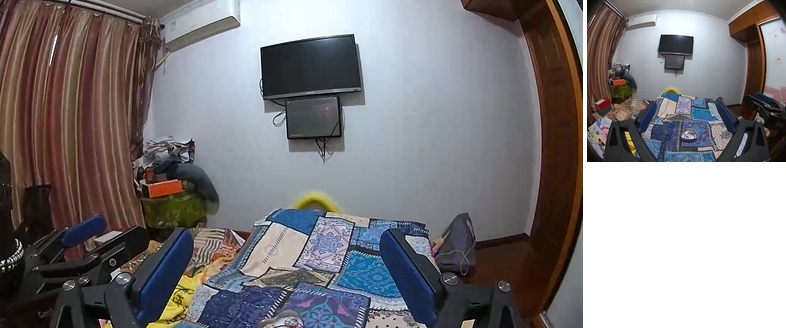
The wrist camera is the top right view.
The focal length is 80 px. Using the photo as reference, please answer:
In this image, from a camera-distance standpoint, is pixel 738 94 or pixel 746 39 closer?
pixel 746 39

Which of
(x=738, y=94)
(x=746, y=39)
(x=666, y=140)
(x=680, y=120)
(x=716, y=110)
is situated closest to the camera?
(x=666, y=140)

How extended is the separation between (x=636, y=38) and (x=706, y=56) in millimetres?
1811

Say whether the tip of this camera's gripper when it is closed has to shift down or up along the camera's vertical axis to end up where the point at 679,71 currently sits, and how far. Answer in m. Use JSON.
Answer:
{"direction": "up", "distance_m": 0.223}

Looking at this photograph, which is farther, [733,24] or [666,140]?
[733,24]

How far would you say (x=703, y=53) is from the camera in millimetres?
1637

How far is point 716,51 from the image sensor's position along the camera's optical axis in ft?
5.464

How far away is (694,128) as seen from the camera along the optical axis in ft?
1.468

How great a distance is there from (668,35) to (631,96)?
1.684 meters

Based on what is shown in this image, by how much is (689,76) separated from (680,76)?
0.617ft

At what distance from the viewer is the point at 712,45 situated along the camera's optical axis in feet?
5.354

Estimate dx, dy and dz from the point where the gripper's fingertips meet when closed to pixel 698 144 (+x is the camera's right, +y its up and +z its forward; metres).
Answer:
(0.064, -0.328, 0.182)

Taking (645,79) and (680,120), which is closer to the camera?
(680,120)

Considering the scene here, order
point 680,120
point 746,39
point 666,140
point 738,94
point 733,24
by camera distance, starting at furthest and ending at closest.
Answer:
point 738,94, point 746,39, point 733,24, point 680,120, point 666,140

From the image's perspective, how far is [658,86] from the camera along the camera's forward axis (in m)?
1.634

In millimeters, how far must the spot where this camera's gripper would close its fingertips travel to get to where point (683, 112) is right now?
697

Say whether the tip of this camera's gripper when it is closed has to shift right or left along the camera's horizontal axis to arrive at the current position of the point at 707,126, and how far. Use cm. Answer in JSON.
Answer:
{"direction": "right", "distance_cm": 15.3}

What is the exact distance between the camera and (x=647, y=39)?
1448mm

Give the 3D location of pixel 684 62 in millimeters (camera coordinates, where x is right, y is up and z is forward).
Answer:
(-40, 387, 1624)

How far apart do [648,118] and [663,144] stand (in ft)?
1.314

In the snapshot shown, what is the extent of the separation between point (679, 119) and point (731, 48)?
208.0cm

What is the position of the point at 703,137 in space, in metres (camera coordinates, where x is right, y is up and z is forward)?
(0.110, -0.362, 0.376)

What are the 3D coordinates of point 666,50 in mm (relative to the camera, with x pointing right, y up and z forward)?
(-417, 615, 1476)

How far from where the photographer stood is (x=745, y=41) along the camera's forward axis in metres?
1.610

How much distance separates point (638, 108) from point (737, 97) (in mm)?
2464

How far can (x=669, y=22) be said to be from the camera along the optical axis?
1.440 meters

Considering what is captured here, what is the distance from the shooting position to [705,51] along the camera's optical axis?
1.638 m
